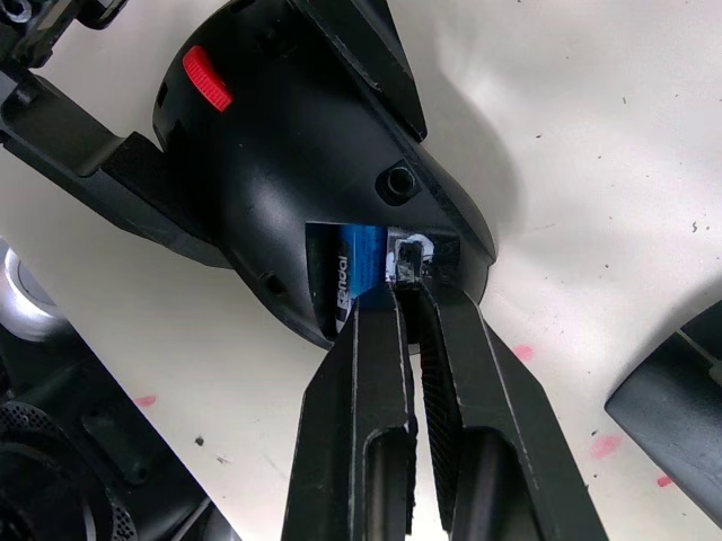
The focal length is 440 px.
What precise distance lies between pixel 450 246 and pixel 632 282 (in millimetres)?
51

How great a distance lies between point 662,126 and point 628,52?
0.065 feet

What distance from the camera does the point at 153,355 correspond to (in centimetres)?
16.2

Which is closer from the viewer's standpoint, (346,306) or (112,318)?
(346,306)

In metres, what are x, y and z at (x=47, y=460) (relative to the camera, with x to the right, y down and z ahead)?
(-0.196, 0.121, 0.269)

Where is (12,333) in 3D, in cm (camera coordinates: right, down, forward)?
(-24.5, 4.7, 30.3)

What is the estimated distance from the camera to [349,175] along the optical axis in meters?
0.102

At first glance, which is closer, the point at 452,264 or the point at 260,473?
the point at 452,264

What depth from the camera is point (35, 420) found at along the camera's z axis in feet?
0.918

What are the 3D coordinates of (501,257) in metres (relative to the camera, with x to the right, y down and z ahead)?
(0.039, -0.002, 0.122)

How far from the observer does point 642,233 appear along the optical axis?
11.2cm

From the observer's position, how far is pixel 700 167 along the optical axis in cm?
10.6

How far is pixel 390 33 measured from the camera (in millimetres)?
101

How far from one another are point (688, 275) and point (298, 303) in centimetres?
10.1

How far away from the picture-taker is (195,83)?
0.110 m

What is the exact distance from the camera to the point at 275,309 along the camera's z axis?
4.70 inches

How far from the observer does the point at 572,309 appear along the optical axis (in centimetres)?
12.1

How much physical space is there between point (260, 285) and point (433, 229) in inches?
1.90

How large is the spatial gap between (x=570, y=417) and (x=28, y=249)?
199mm

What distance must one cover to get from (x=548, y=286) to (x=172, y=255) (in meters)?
0.120

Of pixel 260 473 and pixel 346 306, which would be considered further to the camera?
pixel 260 473
